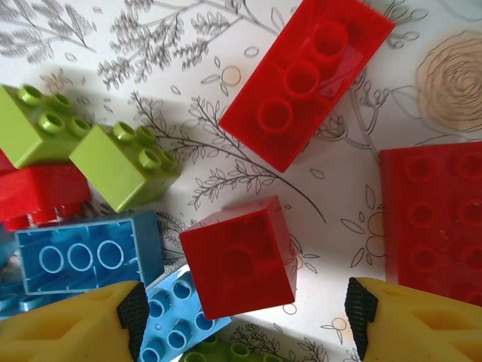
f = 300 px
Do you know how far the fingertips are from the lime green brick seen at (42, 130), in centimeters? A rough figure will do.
11 cm

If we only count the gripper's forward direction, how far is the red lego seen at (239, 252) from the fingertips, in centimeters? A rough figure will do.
1 cm

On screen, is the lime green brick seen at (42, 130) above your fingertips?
yes

